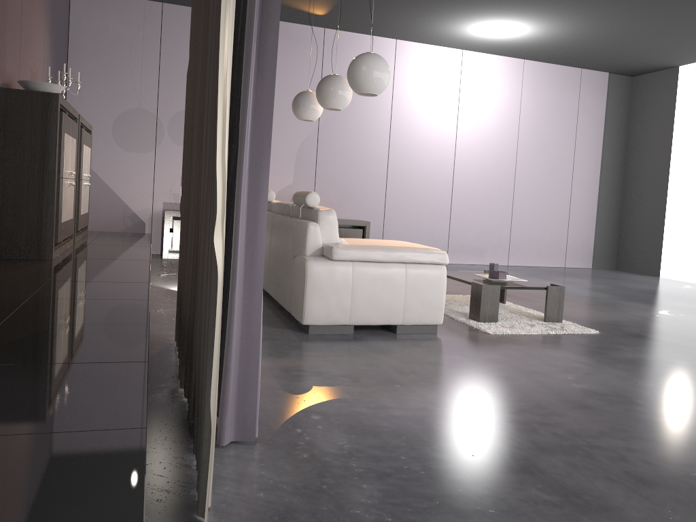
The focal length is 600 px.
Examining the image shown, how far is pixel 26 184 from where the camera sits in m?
3.83

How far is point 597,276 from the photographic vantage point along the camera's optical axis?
820 cm

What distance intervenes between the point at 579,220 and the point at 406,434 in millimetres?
7832

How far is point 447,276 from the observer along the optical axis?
478cm

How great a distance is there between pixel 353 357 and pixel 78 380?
68.4 inches

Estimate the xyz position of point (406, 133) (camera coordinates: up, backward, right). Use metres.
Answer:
(1.33, -8.21, 0.80)

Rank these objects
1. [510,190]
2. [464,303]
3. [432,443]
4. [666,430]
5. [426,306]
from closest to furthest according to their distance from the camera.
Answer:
[432,443], [666,430], [426,306], [464,303], [510,190]

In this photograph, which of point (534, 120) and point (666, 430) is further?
point (534, 120)

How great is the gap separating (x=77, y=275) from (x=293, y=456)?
2010 mm

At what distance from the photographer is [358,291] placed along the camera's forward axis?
363cm

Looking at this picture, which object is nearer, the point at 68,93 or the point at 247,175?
the point at 247,175

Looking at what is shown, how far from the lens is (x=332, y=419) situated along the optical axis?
224 centimetres

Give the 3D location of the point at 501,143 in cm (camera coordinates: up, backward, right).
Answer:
(126, -867, 221)

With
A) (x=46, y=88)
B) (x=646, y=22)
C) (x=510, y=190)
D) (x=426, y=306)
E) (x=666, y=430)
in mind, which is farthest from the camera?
(x=510, y=190)

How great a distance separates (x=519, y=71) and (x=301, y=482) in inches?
316

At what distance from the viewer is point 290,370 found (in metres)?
2.83

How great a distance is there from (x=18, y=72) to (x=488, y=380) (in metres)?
4.00

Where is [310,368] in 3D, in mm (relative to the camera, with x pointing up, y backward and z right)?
(-658, -2883, -177)

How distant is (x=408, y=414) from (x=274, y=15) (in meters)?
1.53

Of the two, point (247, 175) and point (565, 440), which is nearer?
point (247, 175)

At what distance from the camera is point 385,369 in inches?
116

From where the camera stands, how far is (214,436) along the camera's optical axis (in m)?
1.54

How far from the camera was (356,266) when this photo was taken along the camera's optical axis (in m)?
3.63
